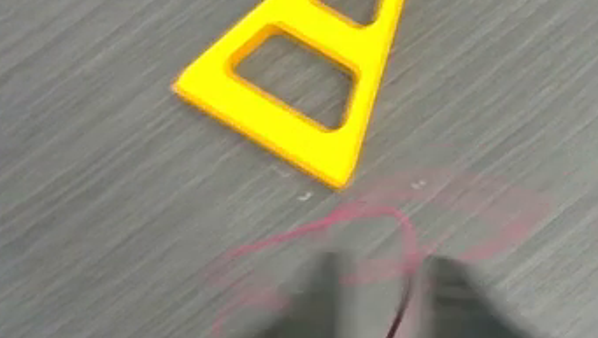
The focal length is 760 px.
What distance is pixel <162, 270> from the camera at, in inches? 14.9 inches
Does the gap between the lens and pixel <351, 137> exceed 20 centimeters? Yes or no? yes
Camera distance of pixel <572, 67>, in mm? 373 millimeters
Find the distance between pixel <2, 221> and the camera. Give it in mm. 392 millimeters
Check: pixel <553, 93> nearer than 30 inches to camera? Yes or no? yes
